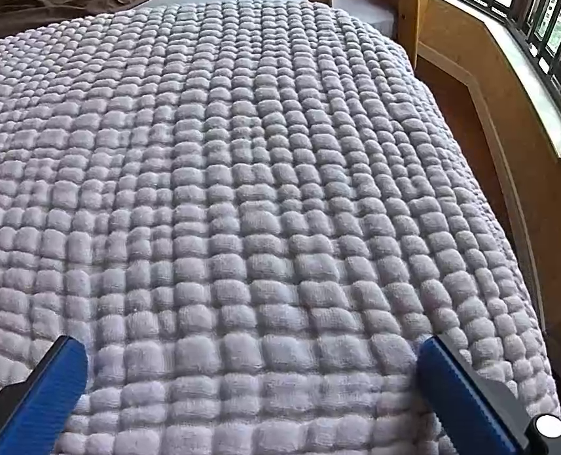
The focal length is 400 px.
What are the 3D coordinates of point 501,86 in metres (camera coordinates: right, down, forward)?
(0.876, -0.554, 1.370)

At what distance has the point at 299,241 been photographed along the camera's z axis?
0.144 meters

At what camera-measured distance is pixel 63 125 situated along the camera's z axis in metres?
0.180

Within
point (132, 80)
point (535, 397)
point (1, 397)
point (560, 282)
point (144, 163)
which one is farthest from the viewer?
point (560, 282)

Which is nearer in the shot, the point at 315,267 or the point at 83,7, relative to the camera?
the point at 315,267

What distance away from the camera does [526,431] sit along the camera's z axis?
0.067m

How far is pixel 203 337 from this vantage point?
0.398ft

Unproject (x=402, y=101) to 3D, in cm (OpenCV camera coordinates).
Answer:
(6.5, -6.6, 20.0)

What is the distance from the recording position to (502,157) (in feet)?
4.487

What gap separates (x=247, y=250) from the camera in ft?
0.463

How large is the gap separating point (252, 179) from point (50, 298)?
9.0 cm

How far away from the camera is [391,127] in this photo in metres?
0.186

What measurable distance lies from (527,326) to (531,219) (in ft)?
4.173

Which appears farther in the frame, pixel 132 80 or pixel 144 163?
pixel 132 80

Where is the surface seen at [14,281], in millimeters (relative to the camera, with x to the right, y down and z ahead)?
(-99, 20, 128)

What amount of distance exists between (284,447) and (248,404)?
0.65 inches

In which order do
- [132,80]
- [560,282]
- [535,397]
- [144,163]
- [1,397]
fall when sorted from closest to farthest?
[1,397] < [535,397] < [144,163] < [132,80] < [560,282]

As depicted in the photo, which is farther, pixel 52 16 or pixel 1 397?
pixel 52 16

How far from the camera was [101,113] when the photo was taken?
7.34 inches

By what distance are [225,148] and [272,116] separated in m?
0.030

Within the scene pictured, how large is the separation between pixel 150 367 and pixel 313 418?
0.167ft

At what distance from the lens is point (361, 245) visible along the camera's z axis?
0.144 metres

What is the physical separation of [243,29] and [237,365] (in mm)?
211
